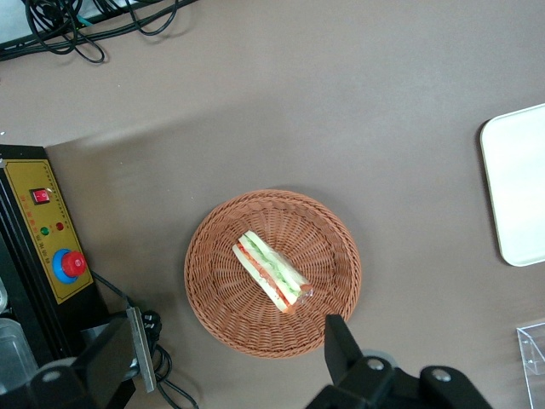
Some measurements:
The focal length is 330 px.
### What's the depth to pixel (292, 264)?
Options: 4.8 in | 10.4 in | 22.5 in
22.5 in

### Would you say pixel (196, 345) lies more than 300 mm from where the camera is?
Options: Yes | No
Yes

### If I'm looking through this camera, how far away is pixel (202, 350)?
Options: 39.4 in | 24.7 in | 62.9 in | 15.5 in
24.7 in

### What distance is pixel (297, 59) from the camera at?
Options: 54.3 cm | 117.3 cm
54.3 cm

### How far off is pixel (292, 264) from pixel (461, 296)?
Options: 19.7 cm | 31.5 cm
31.5 cm

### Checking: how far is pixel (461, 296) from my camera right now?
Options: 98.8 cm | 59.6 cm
59.6 cm

